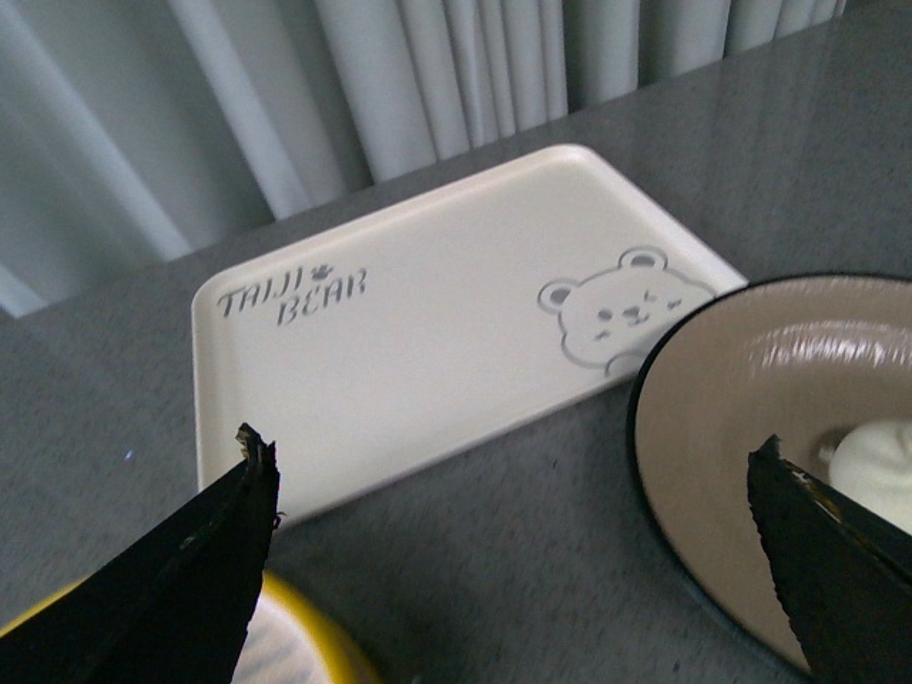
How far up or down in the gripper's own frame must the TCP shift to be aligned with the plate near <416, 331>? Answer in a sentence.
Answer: You'd move 13.3 centimetres down.
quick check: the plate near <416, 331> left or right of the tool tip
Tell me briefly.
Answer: Confirmed: left.
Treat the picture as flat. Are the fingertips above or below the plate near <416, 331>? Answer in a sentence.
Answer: In the picture, the fingertips are below the plate near <416, 331>.
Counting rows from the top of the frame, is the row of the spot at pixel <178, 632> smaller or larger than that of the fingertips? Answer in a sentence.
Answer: The row number is larger for the spot at pixel <178, 632>.
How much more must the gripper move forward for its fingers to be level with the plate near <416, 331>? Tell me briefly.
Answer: 30.2 centimetres forward.
